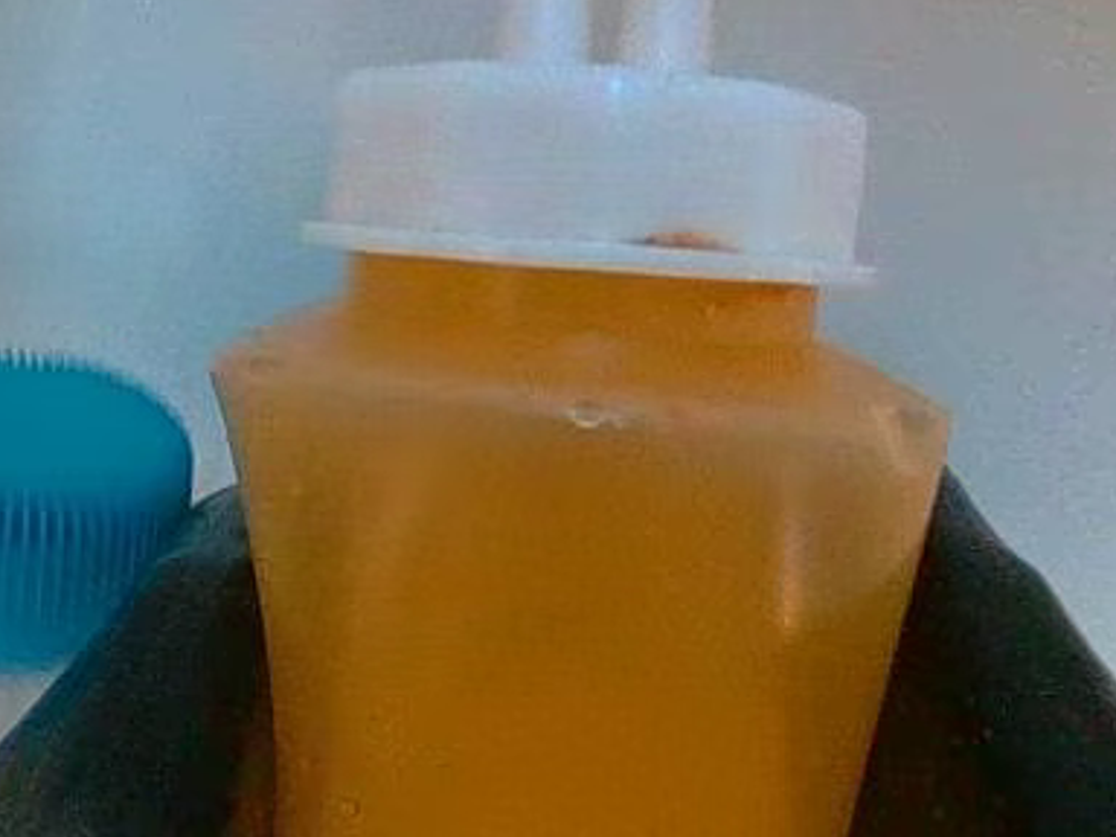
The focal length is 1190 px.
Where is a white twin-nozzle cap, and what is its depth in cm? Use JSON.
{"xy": [539, 158], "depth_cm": 6.3}
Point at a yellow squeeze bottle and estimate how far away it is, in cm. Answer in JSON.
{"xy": [585, 515], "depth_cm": 6.0}
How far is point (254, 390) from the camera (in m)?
0.067
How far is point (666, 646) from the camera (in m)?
0.062
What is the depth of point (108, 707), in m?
0.062
